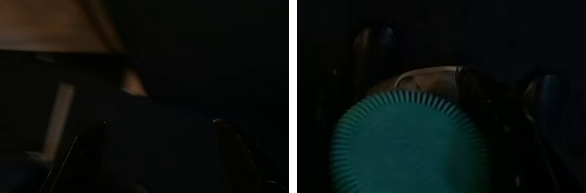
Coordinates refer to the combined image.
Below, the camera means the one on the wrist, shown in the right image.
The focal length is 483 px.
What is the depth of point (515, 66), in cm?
63.4
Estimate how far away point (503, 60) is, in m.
0.628
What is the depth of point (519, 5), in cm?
62.4
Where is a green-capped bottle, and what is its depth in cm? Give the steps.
Location: (408, 179)
Edge pixels: (332, 183), (490, 183)
Apparent size = 490 - 332 = 158 px
True size ≈ 2.7 cm
Depth = focal length * true size / apparent size = 483 * 2.7 / 158 = 8.3 cm
